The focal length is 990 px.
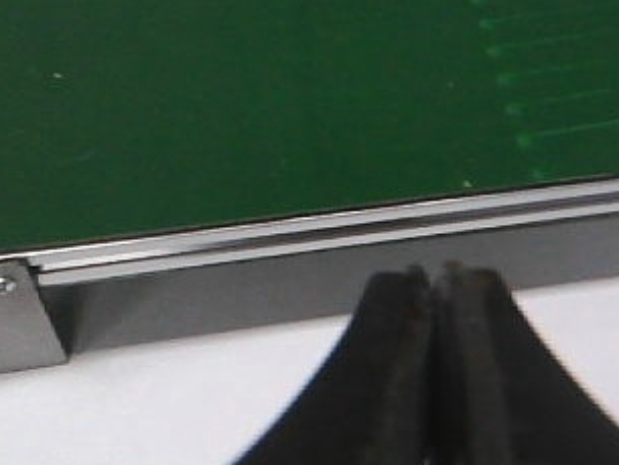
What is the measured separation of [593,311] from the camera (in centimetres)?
38.7

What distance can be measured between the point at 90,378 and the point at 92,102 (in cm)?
9.9

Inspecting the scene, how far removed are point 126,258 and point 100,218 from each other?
0.016 meters

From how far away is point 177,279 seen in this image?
40.1 cm

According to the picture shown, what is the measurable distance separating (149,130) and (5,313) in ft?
0.245

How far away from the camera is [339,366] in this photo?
96 millimetres

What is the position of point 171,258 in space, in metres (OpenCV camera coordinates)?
(-0.045, 0.008, 0.340)

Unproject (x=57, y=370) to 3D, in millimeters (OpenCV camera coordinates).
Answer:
(-89, 48, 383)

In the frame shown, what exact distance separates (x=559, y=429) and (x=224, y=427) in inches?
11.70

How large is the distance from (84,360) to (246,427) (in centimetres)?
6.6

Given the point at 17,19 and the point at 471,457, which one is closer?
the point at 471,457

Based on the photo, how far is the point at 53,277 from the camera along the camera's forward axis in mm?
338

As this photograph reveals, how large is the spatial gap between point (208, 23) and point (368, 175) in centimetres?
9.4

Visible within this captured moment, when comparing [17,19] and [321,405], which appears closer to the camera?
[321,405]

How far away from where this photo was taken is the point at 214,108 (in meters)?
0.359

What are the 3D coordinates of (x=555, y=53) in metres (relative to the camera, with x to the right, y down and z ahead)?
(0.093, -0.067, 0.368)

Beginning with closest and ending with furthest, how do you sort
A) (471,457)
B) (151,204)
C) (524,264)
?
(471,457)
(151,204)
(524,264)

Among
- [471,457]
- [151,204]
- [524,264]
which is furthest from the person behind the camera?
[524,264]

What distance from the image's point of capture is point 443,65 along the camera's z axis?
0.366 metres

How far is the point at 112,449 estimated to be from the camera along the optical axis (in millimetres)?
366

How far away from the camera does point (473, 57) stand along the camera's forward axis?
0.368m

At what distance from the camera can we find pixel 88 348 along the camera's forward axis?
0.387m

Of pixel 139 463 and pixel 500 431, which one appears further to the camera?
pixel 139 463
